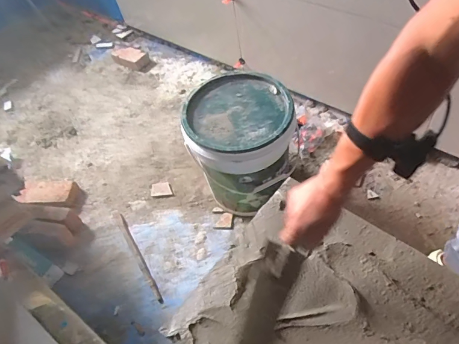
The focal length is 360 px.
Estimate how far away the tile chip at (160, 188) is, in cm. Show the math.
Edges: (150, 192), (172, 190)
Real size ≈ 8.2 cm
Apparent size = √((172 − 150)² + (192 − 190)²) = 22 px
Distance = focal length × real size / apparent size = 360 × 8.2 / 22 = 134.2 cm
